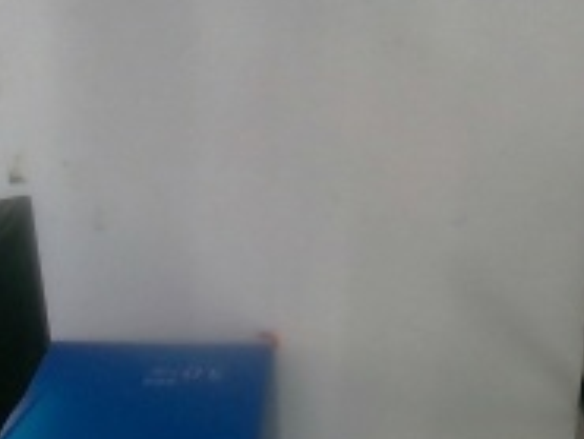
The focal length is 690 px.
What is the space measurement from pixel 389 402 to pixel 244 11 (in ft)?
0.636

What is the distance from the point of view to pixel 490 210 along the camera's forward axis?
30.3cm

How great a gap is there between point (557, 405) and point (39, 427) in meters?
0.235

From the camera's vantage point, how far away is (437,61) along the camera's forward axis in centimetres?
28.4

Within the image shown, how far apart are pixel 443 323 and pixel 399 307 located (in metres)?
0.022

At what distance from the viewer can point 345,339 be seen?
324 millimetres

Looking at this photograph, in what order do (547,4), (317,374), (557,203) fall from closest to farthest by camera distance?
(547,4) < (557,203) < (317,374)

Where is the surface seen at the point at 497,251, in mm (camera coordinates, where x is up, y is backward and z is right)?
(-14, -309, 92)

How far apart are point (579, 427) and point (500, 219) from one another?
12.0 centimetres

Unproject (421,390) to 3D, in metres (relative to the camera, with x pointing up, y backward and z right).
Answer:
(-0.081, -0.331, 0.062)

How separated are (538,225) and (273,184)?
119 millimetres

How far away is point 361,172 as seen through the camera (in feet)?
0.982

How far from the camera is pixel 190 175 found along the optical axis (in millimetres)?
302

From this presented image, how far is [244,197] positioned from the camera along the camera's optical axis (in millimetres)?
305

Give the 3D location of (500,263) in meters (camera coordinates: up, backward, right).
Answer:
(-0.020, -0.310, 0.094)

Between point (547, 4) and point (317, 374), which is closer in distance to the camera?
point (547, 4)

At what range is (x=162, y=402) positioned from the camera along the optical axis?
28.0 centimetres

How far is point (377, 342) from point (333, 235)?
0.057m

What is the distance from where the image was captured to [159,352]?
0.320 metres

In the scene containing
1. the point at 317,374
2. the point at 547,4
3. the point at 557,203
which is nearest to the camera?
the point at 547,4

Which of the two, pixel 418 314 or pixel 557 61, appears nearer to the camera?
pixel 557 61

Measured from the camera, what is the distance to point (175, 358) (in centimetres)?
31.3

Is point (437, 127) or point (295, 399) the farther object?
point (295, 399)
